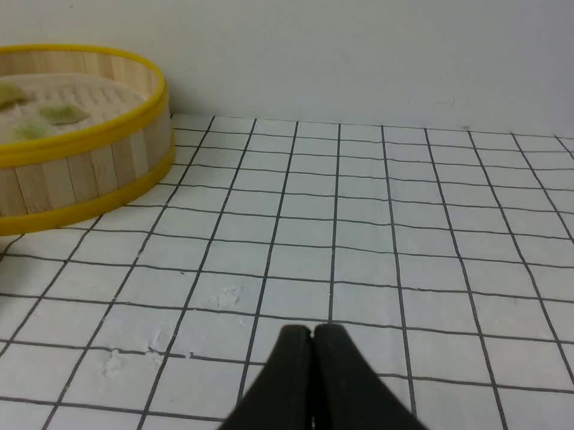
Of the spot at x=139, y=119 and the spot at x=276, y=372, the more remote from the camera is the spot at x=139, y=119.
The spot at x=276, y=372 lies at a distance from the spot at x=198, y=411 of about 21 centimeters.
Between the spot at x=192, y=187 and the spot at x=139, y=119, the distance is 8 centimeters.
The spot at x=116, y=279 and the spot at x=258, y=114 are 31 centimeters apart.
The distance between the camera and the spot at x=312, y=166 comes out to 51 centimeters.
